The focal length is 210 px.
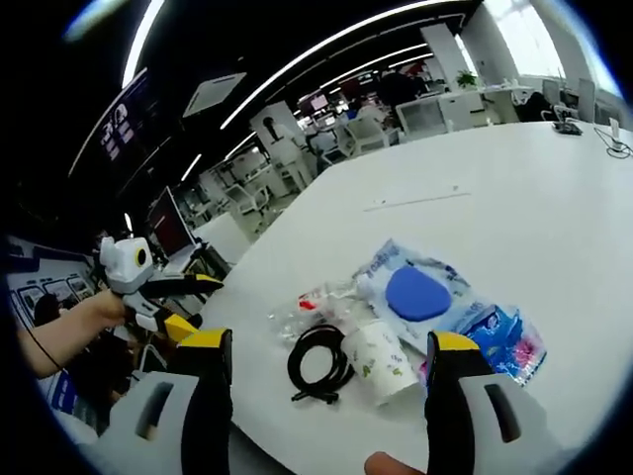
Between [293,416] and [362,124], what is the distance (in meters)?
2.80

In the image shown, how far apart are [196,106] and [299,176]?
226.7 cm

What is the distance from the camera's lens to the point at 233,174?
5.03m

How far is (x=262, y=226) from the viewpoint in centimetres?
357.5

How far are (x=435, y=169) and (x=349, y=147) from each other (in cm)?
264.0

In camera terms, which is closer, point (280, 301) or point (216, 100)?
point (280, 301)

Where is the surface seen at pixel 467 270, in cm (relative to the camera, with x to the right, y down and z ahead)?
(21.2, 4.3, 26.1)

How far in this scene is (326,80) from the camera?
443.8 cm

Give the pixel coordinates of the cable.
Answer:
(319, 359)

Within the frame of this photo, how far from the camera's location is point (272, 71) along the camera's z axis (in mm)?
3226

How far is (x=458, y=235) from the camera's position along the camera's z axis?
32.3 centimetres

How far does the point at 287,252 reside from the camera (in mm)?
590

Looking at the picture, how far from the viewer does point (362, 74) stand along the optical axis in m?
2.48

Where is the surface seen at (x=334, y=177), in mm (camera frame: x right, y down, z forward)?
(39, -306, 961)

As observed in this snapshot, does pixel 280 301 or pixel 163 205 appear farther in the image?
pixel 163 205

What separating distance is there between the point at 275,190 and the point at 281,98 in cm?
287.1

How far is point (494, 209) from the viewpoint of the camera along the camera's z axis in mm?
312

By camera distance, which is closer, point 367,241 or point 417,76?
point 367,241
